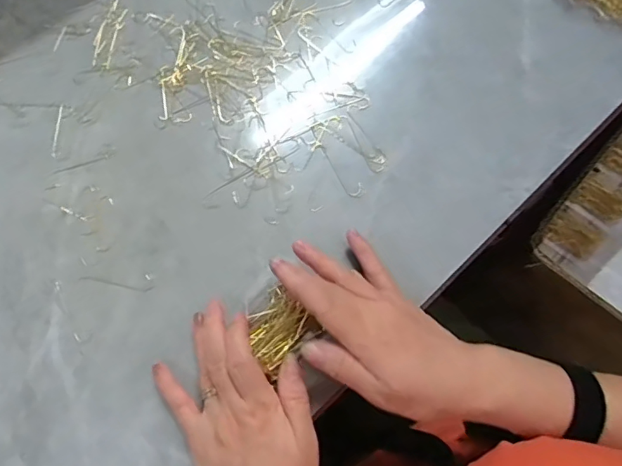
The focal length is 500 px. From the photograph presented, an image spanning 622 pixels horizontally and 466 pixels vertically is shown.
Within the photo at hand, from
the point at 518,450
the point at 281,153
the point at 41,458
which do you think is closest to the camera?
the point at 518,450

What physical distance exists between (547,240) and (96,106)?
1.862 ft

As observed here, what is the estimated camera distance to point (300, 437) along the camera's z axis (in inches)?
13.39

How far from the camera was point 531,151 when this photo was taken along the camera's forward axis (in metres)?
0.457

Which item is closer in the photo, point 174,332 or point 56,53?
point 174,332

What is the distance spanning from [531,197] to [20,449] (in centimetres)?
46.3

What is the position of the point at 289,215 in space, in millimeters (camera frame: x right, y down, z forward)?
(-19, -15, 428)

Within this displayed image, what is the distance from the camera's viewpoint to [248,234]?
422 mm

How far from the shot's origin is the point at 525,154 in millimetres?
457

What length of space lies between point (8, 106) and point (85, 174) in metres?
0.107

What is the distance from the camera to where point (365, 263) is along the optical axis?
0.399 m

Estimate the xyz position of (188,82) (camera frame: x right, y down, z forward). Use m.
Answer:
(-0.116, -0.142, 0.468)

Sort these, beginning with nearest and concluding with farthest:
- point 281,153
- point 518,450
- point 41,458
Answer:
point 518,450 < point 41,458 < point 281,153

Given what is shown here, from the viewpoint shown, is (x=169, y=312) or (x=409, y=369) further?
(x=169, y=312)

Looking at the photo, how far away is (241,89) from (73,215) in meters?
0.189

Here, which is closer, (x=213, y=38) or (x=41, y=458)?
(x=41, y=458)

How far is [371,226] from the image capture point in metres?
0.428

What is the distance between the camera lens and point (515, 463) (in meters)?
0.320

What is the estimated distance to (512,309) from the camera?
673 millimetres

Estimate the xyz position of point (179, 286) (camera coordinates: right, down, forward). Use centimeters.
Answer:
(-10.8, 4.4, 40.7)

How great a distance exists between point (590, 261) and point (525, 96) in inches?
12.14

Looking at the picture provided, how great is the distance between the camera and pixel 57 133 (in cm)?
45.0

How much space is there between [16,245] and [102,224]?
2.95 inches
